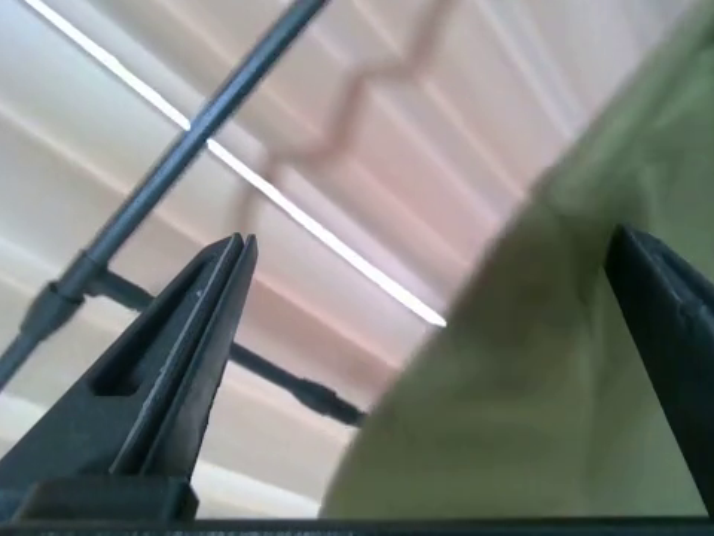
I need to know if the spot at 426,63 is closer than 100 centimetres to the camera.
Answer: Yes
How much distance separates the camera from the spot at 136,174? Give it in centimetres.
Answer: The depth is 65.2 centimetres.
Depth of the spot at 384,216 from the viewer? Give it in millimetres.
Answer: 809 millimetres or so.
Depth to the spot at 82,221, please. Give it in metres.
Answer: That's 0.627 metres.
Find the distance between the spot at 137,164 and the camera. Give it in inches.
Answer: That's 25.5 inches.
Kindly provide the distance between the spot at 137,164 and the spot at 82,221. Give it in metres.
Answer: It comes to 0.096 metres.
